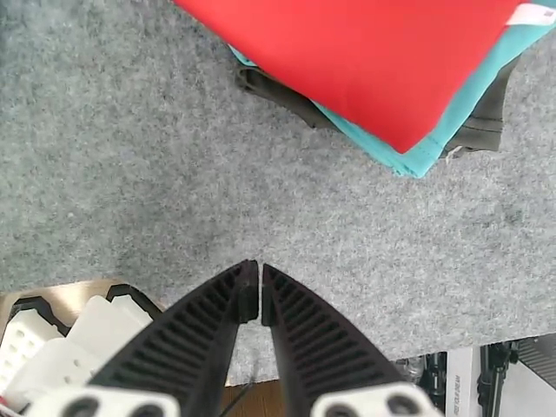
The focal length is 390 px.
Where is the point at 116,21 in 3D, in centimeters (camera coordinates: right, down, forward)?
(-8.7, -9.6, 20.1)

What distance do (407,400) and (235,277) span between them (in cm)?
6.6

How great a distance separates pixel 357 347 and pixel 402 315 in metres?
0.20

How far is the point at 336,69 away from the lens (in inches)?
6.10

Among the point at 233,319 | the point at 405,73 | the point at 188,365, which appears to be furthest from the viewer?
the point at 405,73

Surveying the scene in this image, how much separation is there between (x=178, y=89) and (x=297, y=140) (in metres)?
0.07

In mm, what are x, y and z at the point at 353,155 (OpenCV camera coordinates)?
(41, -33, 241)

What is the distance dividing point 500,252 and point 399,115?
17.5 cm

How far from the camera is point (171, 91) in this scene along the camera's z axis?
0.705ft

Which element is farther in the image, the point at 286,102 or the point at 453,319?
the point at 453,319

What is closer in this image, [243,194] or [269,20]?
[269,20]

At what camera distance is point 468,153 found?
0.25 meters

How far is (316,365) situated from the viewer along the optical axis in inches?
3.45

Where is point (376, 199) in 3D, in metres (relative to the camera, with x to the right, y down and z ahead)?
(0.058, -0.006, 0.252)

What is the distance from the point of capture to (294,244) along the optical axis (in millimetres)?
252

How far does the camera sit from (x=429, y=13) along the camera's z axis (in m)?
0.15

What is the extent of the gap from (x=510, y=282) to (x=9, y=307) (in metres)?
0.33

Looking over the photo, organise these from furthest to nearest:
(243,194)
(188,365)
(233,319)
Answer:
1. (243,194)
2. (233,319)
3. (188,365)

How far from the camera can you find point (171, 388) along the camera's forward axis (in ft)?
0.26

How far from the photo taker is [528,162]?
0.26m

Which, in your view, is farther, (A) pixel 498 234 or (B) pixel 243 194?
(A) pixel 498 234

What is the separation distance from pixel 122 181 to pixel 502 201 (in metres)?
0.24

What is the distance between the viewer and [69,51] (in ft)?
0.66
